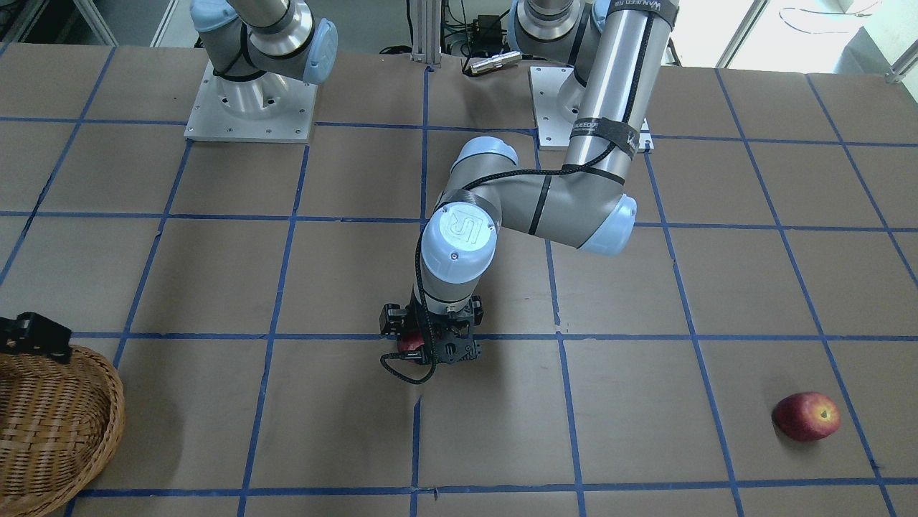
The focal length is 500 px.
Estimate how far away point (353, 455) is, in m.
0.752
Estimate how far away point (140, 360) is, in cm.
80.9
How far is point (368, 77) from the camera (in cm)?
115.8
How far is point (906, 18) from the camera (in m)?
2.243
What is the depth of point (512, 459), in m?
0.765
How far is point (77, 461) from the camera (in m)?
0.717
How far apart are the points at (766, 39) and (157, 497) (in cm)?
299.6
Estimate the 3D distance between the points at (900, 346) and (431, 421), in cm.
83.4
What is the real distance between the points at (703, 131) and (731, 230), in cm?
27.1
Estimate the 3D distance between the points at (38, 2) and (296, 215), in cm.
243.2
